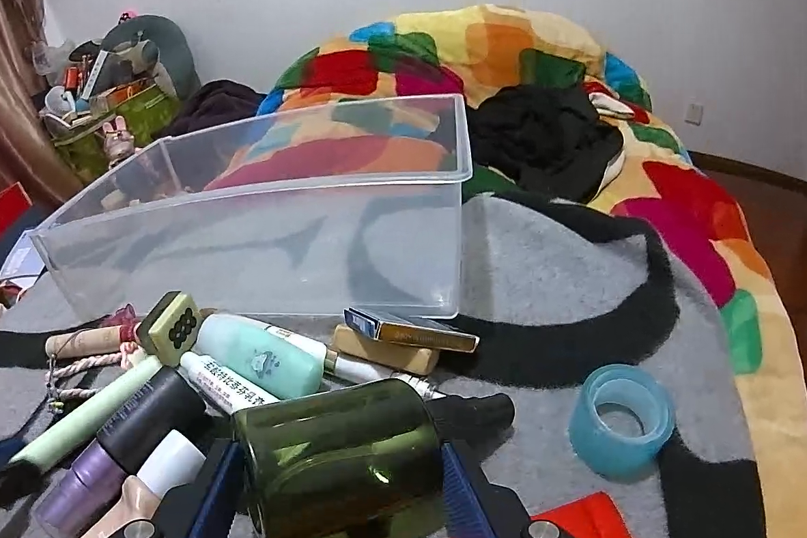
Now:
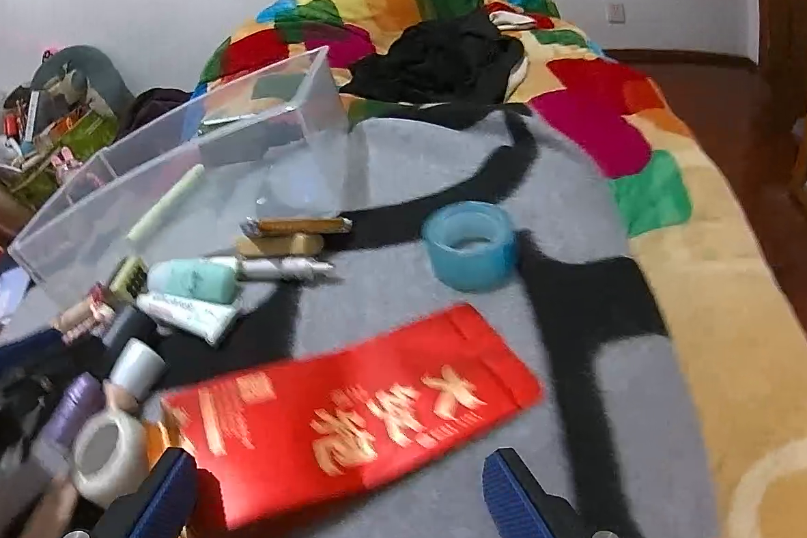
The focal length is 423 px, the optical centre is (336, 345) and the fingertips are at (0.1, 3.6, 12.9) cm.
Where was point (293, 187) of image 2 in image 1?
[404, 268]
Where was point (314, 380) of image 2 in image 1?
out of view
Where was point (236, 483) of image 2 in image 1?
out of view
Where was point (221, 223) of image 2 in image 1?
[300, 278]
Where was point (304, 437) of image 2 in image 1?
out of view
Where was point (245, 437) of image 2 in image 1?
out of view
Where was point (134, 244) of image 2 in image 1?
[180, 261]
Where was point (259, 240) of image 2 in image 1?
[371, 343]
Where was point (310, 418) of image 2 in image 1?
out of view
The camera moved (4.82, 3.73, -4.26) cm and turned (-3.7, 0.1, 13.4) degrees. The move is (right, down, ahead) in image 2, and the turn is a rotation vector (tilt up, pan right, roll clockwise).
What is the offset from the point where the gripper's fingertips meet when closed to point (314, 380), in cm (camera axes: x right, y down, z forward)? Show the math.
In image 1: out of view, so can't triangulate
Depth ≈ 14.5 cm
Right of the camera = (x - centre x) · depth / focal length = (314 - 336) · 14.5 / 423 = -0.8 cm
Down from the camera = (y - centre y) · depth / focal length = (380 - 345) · 14.5 / 423 = 1.2 cm
From the fingertips = (right, down, depth) - fingertips = (-0.8, 1.2, 14.5) - (0.1, 3.6, 12.9) = (-0.9, -2.4, 1.6) cm
Between the fingers? no
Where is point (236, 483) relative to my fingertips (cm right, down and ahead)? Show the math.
In image 1: out of view, so can't triangulate
Depth ≈ 11.7 cm
Right of the camera ≈ -2.9 cm
Down from the camera ≈ 4.1 cm
From the fingertips = (right, down, depth) - fingertips = (-2.9, 4.1, 11.7) - (0.1, 3.6, 12.9) = (-3.0, 0.5, -1.2) cm
Between the fingers? maybe
